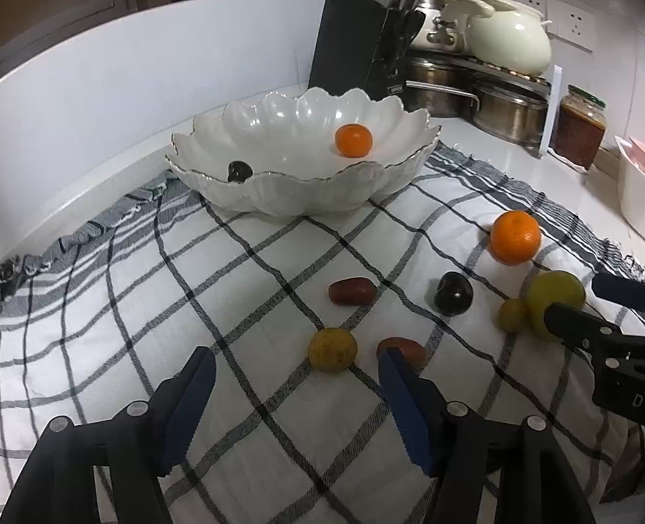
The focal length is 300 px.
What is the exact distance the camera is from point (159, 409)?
0.066 meters

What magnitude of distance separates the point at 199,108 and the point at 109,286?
292 mm

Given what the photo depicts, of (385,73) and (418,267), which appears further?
(385,73)

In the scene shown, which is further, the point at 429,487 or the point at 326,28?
the point at 326,28

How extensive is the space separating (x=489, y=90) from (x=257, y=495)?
1.921 feet

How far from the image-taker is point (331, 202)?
0.733 ft

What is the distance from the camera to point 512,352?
0.521 ft

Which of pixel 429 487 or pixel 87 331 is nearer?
pixel 429 487

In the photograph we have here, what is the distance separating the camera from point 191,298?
205 mm

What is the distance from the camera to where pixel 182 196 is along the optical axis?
1.018 ft

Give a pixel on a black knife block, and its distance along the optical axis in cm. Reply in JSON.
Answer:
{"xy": [357, 44], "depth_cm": 32.5}

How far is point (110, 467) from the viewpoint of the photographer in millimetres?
42

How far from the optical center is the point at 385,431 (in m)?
0.134

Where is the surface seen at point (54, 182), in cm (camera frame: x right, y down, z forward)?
(-33.6, -10.8, 24.9)

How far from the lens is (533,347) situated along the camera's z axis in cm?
15.9

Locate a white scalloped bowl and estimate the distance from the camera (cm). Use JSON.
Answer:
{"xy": [252, 189], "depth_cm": 19.6}

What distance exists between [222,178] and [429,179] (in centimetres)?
23.1

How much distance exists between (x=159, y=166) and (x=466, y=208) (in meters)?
0.382

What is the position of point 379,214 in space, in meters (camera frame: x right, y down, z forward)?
(0.052, -0.044, 0.265)
